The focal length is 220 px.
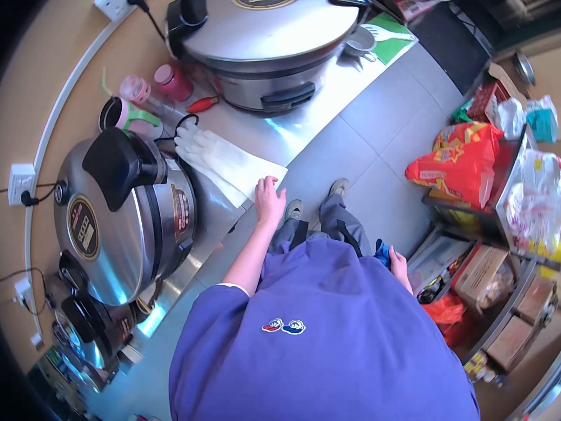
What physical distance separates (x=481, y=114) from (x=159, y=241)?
75.33 inches

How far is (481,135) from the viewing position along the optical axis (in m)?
0.867

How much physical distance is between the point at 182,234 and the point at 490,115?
203.4 centimetres

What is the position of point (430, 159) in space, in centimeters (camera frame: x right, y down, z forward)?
(96.0, -33.1, 112.1)

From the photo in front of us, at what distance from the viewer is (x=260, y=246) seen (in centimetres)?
49.5

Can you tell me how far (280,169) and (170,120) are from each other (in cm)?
42.8

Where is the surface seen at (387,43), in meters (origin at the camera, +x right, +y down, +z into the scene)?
(0.376, -0.631, 0.555)

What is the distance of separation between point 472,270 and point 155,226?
4.505ft

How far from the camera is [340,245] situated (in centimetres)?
41.8

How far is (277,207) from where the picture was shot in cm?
55.7

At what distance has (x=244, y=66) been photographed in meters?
0.340

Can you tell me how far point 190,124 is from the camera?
0.614m

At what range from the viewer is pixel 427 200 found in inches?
54.43

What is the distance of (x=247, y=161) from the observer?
25.00 inches

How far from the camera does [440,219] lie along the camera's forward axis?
4.394 feet

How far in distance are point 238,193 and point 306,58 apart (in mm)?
436

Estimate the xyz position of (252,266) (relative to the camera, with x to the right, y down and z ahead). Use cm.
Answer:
(-6.2, 11.9, 45.5)

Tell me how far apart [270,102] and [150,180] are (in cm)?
33.8
